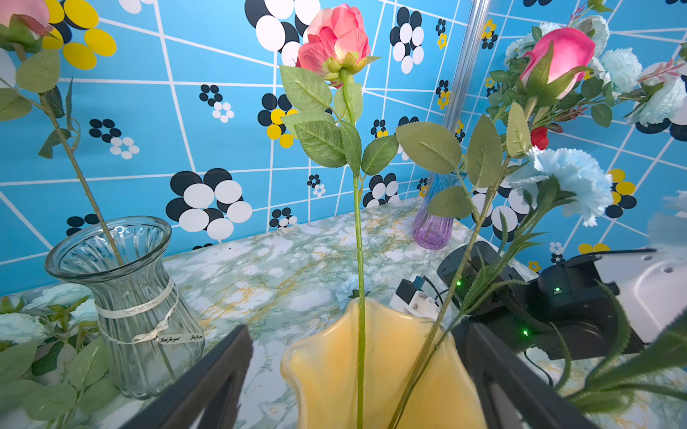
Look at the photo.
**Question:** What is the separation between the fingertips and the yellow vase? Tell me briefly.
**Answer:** The separation between the fingertips and the yellow vase measures 117 millimeters.

